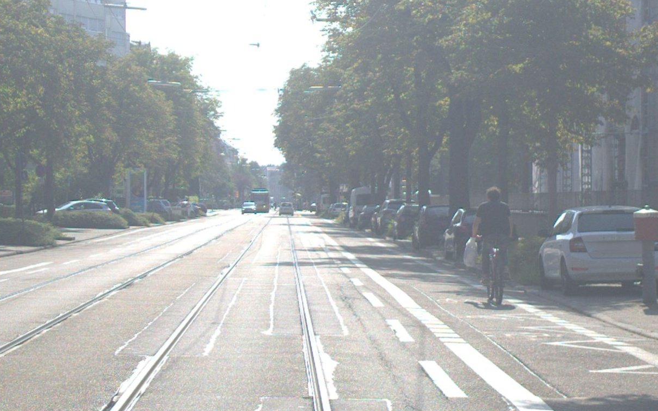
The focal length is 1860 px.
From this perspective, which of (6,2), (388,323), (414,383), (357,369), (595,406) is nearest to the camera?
(595,406)

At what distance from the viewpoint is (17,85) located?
67483mm

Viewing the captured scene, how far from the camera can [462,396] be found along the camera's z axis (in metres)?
13.9

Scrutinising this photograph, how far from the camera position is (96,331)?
20.7 meters

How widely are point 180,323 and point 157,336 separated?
2.02m

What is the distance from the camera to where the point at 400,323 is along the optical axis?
22.2m

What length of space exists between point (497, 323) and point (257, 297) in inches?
242

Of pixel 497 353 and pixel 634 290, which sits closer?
pixel 497 353

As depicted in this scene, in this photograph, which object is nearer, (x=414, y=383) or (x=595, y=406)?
(x=595, y=406)

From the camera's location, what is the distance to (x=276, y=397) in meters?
14.1

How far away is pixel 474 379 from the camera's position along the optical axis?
15677 millimetres

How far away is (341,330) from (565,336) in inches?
99.4

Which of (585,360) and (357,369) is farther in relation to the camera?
(585,360)

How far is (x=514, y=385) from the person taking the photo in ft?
50.0

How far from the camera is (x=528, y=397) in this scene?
1423 centimetres

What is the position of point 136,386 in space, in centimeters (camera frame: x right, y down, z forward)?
(-154, 144, 1485)

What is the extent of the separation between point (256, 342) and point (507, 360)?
3.01 meters

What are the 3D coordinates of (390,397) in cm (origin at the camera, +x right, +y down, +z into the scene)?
(47, 146, 1421)

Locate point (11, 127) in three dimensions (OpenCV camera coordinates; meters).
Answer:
(-12.51, -3.05, 72.98)

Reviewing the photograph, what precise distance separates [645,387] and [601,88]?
2930cm

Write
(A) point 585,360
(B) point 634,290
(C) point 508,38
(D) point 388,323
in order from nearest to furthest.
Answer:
1. (A) point 585,360
2. (D) point 388,323
3. (B) point 634,290
4. (C) point 508,38

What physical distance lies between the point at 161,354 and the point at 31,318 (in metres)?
5.33

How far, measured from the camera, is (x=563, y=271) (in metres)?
32.7
